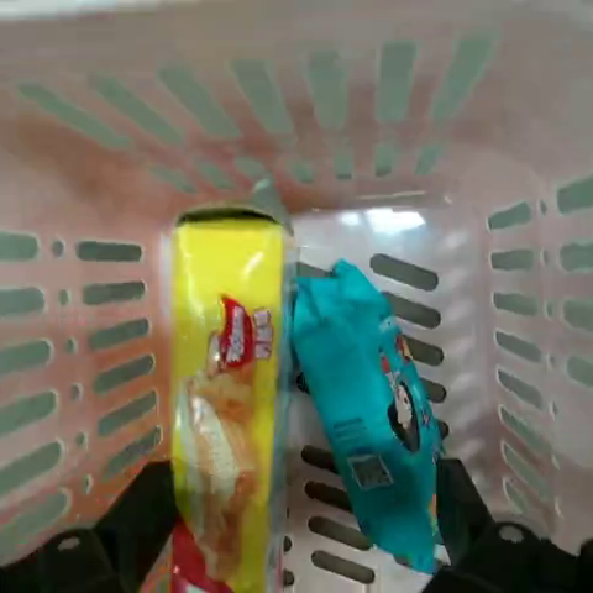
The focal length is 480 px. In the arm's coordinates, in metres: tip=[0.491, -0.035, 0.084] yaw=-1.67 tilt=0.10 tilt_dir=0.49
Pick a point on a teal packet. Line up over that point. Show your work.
Teal packet: at (370, 408)
Spot straight below the gripper: (319, 429)
Gap right in the image ≈ 0.020 m
Gap up in the image ≈ 0.011 m
Image right, in the arm's axes = (cos(yaw), sin(yaw)) = (cos(-1.67), sin(-1.67)) = (-0.099, -0.995)
Image up, in the arm's axes = (-sin(yaw), cos(yaw)) = (0.995, -0.099)
Move = gap right × image right + gap up × image up = 0.020 × (-0.099, -0.995) + 0.011 × (0.995, -0.099) = (0.009, -0.021) m
Goal = tip + move = (0.491, -0.035) + (0.009, -0.021) = (0.500, -0.056) m
Distance to move = √(0.009² + (-0.021)²) = 0.023 m
Lined up before moving (within 0.02 m)? 0.023 ≥ 0.02, so no
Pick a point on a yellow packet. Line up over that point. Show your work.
Yellow packet: at (230, 408)
Spot straight below the gripper: (319, 429)
Gap right in the image ≈ -0.021 m
Gap up in the image ≈ 0.024 m
Image right, in the arm's axes = (cos(yaw), sin(yaw)) = (cos(-1.67), sin(-1.67)) = (-0.099, -0.995)
Image up, in the arm's axes = (-sin(yaw), cos(yaw)) = (0.995, -0.099)
Move = gap right × image right + gap up × image up = -0.021 × (-0.099, -0.995) + 0.024 × (0.995, -0.099) = (0.026, 0.019) m
Goal = tip + move = (0.491, -0.035) + (0.026, 0.019) = (0.517, -0.016) m
Distance to move = √(0.026² + 0.019²) = 0.032 m
Lined up before moving (within 0.02 m)? 0.032 ≥ 0.02, so no
